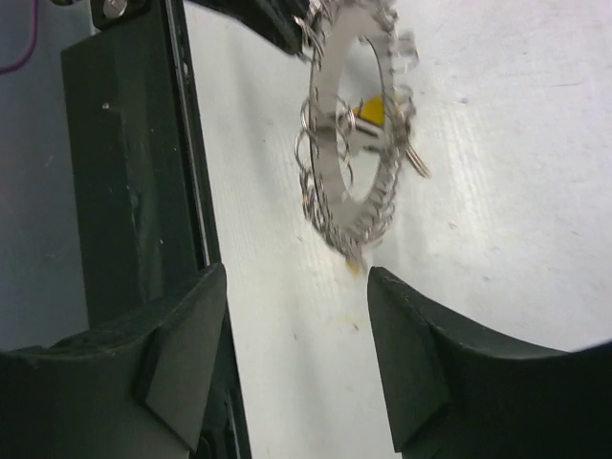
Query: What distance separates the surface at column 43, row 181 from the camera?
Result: About 16.1 in from the camera.
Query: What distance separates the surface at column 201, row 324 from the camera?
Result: About 4.6 in from the camera.
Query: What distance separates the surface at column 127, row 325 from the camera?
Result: About 3.4 in from the camera.
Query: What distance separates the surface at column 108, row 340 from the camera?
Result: About 2.9 in from the camera.
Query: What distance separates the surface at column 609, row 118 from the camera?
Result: About 9.8 in from the camera.
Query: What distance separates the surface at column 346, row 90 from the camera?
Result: About 12.1 in from the camera.
